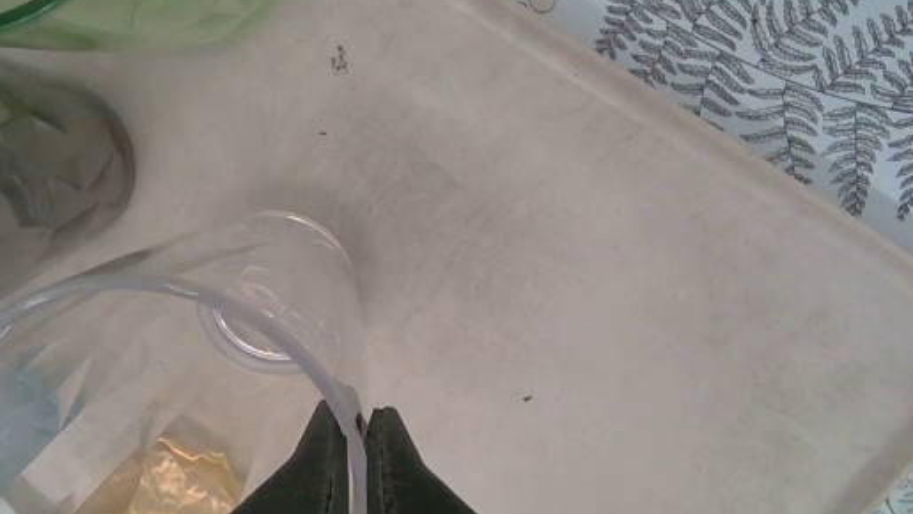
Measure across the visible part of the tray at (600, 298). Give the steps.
Real span: about 32.0 cm
Edge pixels: (140, 59), (893, 477)
Span in pixels = sqrt((893 - 140)^2 + (477 - 59)^2) = 861 px
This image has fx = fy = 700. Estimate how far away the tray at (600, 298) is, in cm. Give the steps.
Distance from the camera = focal length * real span / span in pixels = 700 * 32.0 / 861 = 26.0 cm
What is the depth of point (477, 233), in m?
0.251
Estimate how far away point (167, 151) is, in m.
0.251
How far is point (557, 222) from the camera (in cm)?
24.8
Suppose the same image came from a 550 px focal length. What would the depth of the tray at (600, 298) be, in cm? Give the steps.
Distance from the camera = focal length * real span / span in pixels = 550 * 32.0 / 861 = 20.4 cm
